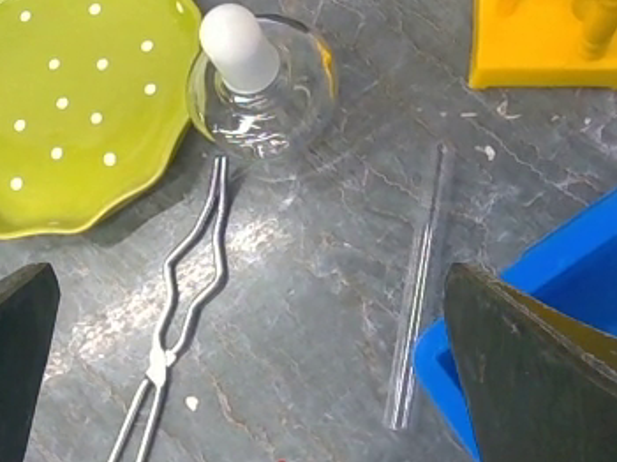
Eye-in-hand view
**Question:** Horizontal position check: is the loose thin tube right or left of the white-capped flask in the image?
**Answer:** right

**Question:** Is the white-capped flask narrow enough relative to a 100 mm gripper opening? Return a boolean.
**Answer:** true

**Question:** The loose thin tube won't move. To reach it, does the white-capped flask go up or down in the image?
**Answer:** down

